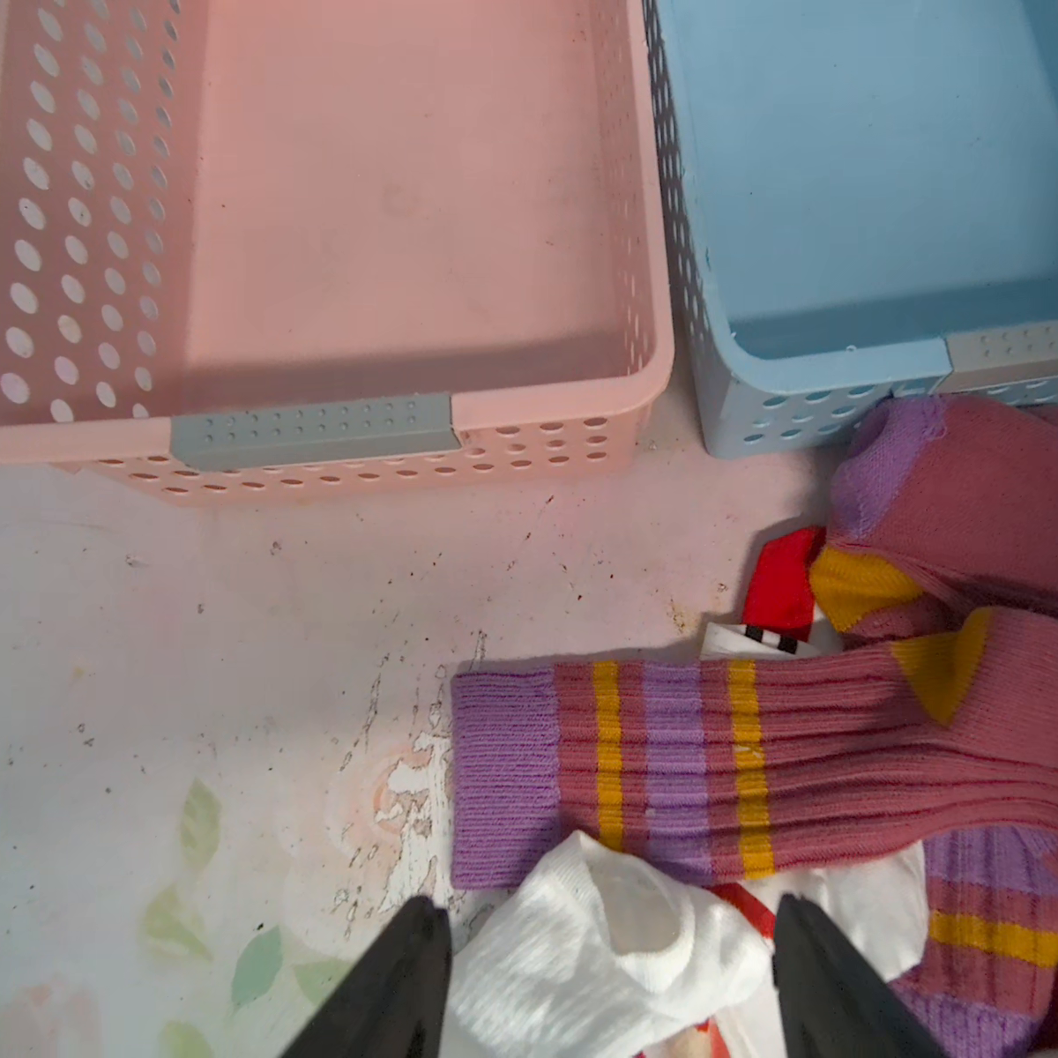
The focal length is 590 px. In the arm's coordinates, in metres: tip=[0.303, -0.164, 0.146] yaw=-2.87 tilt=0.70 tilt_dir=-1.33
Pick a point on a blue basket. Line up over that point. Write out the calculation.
Blue basket: at (1017, 200)
Where the gripper would land: (604, 796)
Error right in the picture ~ 0.189 m
Error up in the picture ~ 0.240 m
Picture right, in the arm's axes = (cos(yaw), sin(yaw)) = (cos(-2.87), sin(-2.87)) = (-0.963, -0.268)
Picture up, in the arm's axes = (-sin(yaw), cos(yaw)) = (0.268, -0.963)
Move = error right * picture right + error up * picture up = 0.189 * (-0.963, -0.268) + 0.240 * (0.268, -0.963) = (-0.118, -0.282) m
Target = tip + move = (0.303, -0.164) + (-0.118, -0.282) = (0.185, -0.446) m
Distance to move = sqrt((-0.118)**2 + (-0.282)**2) = 0.306 m
Lined up already (within 0.02 m)? 0.306 >= 0.02, so no
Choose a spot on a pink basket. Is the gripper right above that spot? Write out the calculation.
Pink basket: at (317, 270)
Where the gripper would land: (604, 796)
Error right in the picture ~ -0.129 m
Error up in the picture ~ 0.210 m
Picture right, in the arm's axes = (cos(yaw), sin(yaw)) = (cos(-2.87), sin(-2.87)) = (-0.963, -0.268)
Picture up, in the arm's axes = (-sin(yaw), cos(yaw)) = (0.268, -0.963)
Move = error right * picture right + error up * picture up = -0.129 * (-0.963, -0.268) + 0.210 * (0.268, -0.963) = (0.181, -0.168) m
Target = tip + move = (0.303, -0.164) + (0.181, -0.168) = (0.484, -0.332) m
Distance to move = sqrt(0.181**2 + (-0.168)**2) = 0.247 m
Lined up (within 0.02 m)? 0.247 >= 0.02, so no
